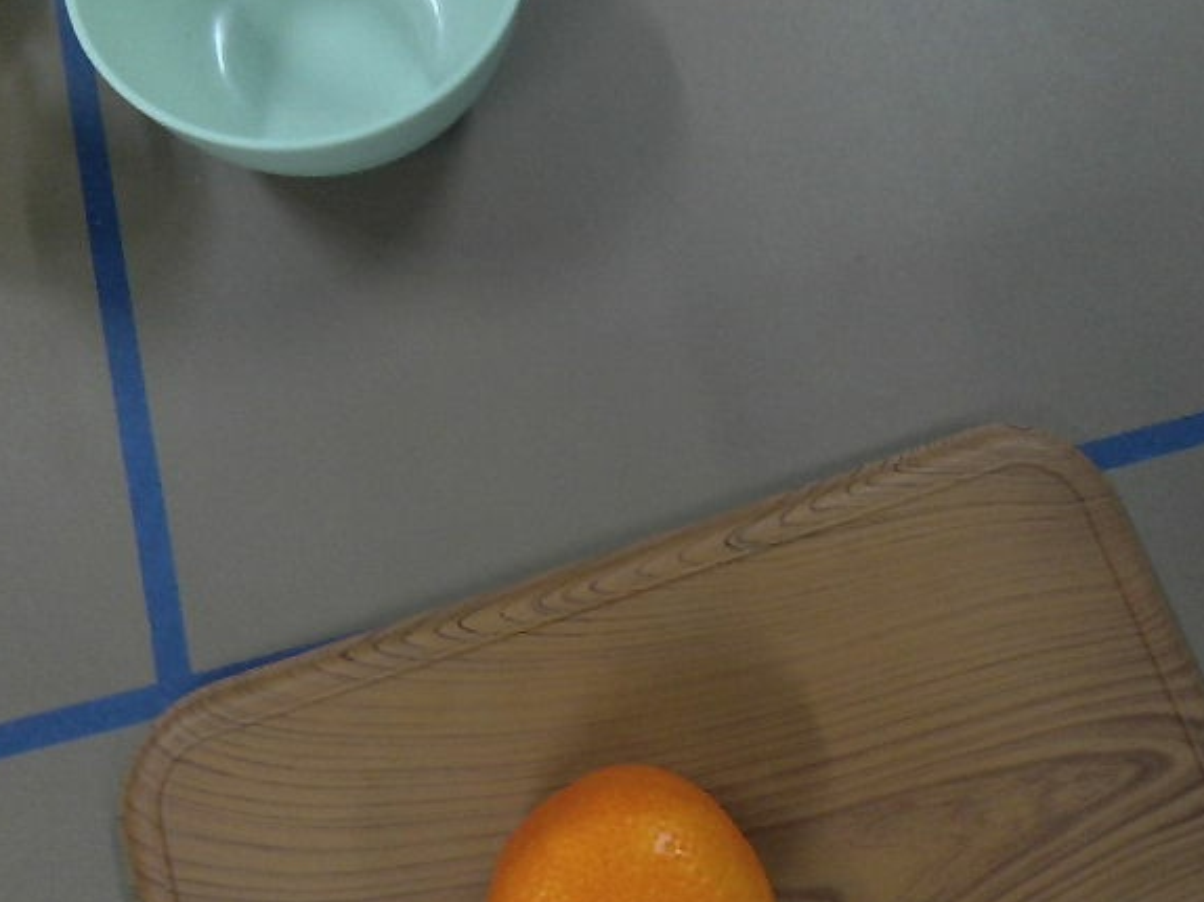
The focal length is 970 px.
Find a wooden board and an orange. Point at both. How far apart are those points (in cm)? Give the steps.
Wooden board: at (919, 666), depth ~ 25.4 cm
Orange: at (630, 850), depth ~ 20.6 cm
Gap across the image ~ 8.3 cm
Depth gap = 25.4 - 20.6 = 4.8 cm
Total distance = sqrt(gap across the image**2 + depth gap**2) = sqrt(8.3**2 + 4.8**2) = 9.6 cm
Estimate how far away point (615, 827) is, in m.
0.21
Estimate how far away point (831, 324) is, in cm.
28.4
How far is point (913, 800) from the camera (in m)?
0.25
